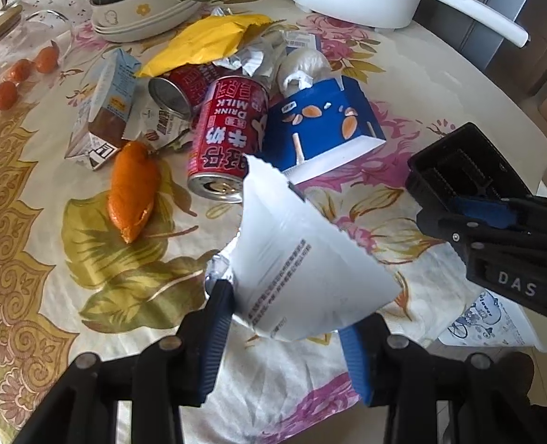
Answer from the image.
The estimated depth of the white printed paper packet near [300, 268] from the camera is 8 cm.
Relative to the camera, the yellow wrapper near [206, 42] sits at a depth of 15 cm.
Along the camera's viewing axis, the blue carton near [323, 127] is 19 cm out.
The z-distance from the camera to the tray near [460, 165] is 23 cm.
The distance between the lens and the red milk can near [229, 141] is 18 cm.
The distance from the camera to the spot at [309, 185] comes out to 22 cm.
